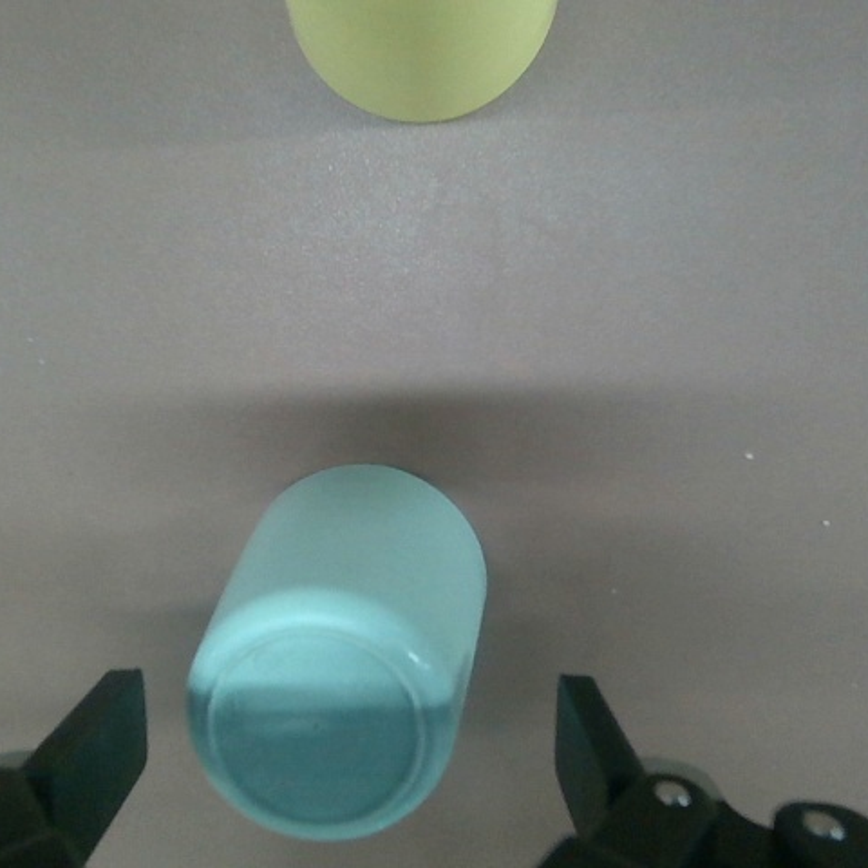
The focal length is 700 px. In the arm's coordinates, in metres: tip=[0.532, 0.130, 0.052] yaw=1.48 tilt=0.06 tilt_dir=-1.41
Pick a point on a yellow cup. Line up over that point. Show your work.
Yellow cup: pixel (418, 62)
Where the gripper would land: (358, 691)
Offset right in the picture ~ 0.016 m
Offset up in the picture ~ 0.147 m
Picture right, in the arm's axes = (cos(yaw), sin(yaw)) = (cos(1.48), sin(1.48)) = (0.091, 0.996)
Picture up, in the arm's axes = (-sin(yaw), cos(yaw)) = (-0.996, 0.091)
Move = offset right * picture right + offset up * picture up = 0.016 * (0.091, 0.996) + 0.147 * (-0.996, 0.091) = (-0.145, 0.029) m
Goal = tip + move = (0.532, 0.130) + (-0.145, 0.029) = (0.387, 0.159) m
Length of the move = sqrt((-0.145)**2 + 0.029**2) = 0.148 m
Lined up before moving (within 0.02 m)? 0.148 >= 0.02, so no
